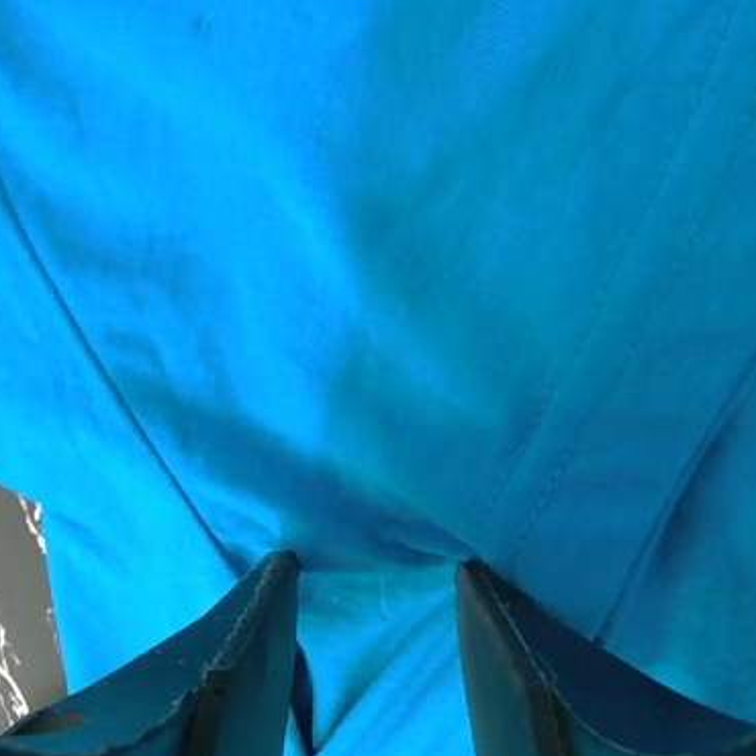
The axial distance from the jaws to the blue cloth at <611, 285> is 0.006 metres.
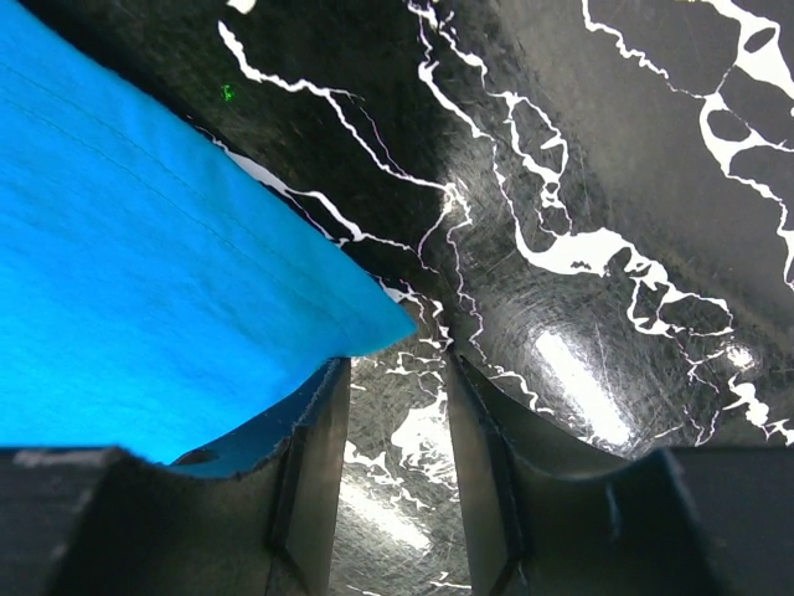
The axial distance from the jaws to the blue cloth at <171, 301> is 0.005 metres.
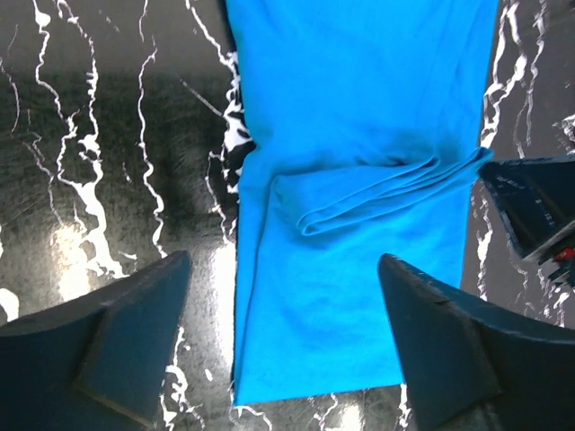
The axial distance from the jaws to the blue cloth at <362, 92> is 0.146 metres.
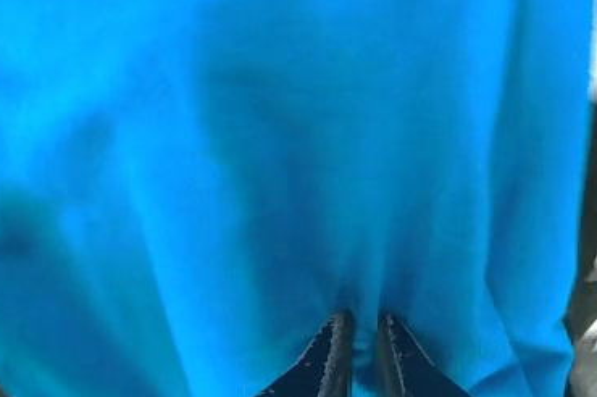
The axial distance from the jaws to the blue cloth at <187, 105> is 0.023 metres.
